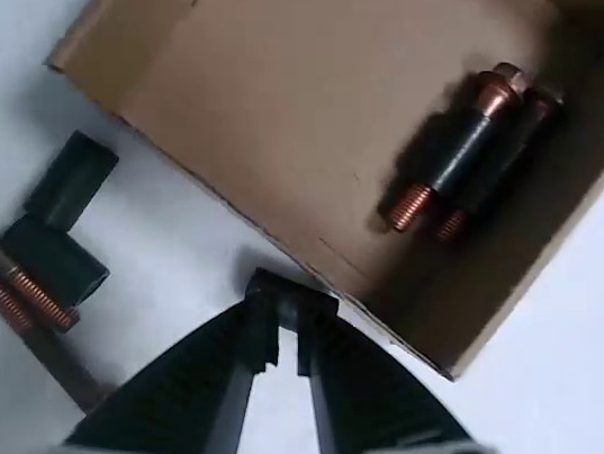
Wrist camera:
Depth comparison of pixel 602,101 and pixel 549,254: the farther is pixel 602,101.
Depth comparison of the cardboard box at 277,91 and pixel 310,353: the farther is the cardboard box at 277,91.
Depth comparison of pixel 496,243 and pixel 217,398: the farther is pixel 496,243.
